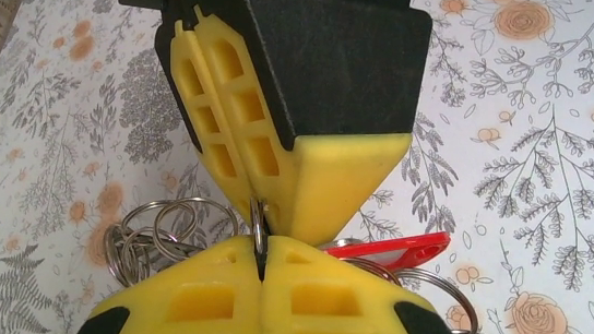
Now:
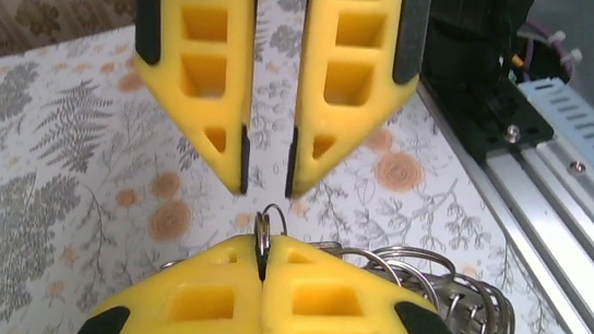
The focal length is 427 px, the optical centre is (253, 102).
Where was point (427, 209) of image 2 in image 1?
[554, 56]
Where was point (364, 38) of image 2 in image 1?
moved
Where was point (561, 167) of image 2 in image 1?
out of view
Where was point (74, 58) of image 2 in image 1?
out of view
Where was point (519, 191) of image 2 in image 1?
out of view
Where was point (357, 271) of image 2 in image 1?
on the gripper
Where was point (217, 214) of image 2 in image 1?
hidden
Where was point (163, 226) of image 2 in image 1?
hidden
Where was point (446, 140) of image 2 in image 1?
out of view
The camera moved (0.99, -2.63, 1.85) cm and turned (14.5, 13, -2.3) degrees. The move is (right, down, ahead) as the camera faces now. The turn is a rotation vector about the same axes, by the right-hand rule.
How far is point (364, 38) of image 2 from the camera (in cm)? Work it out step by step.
In image 1: it moved, so can't triangulate
Depth ≈ 10.2 cm
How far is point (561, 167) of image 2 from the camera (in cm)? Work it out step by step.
In image 1: out of view, so can't triangulate
Depth ≈ 33.7 cm
